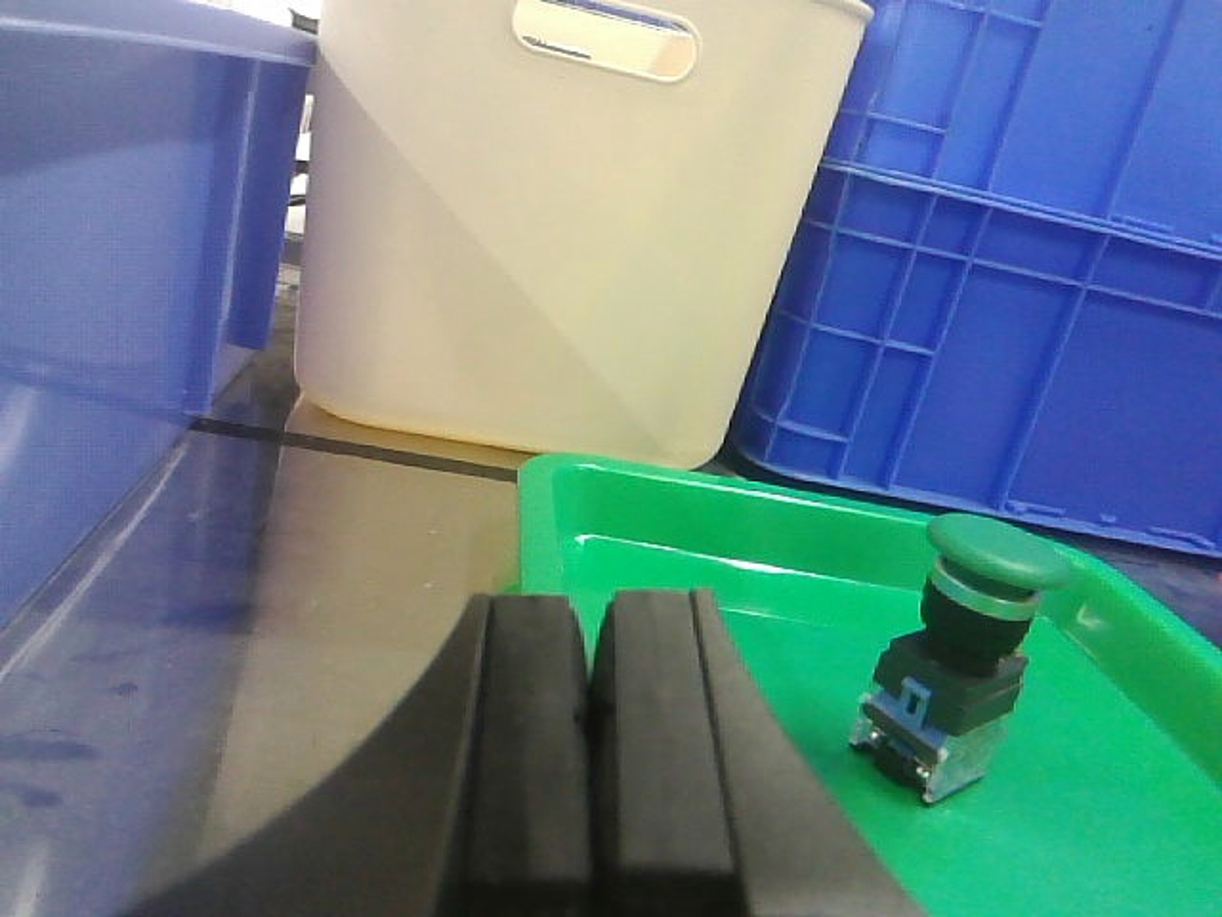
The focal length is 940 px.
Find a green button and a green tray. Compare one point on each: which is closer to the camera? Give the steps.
Green button: pixel (965, 652), depth ≈ 26.1 cm
Green tray: pixel (631, 518), depth ≈ 38.6 cm
Compare the depths: 26.1 < 38.6
Closer to the camera: green button
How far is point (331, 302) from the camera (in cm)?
42.4
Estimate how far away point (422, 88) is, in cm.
38.8
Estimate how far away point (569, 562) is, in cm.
36.5
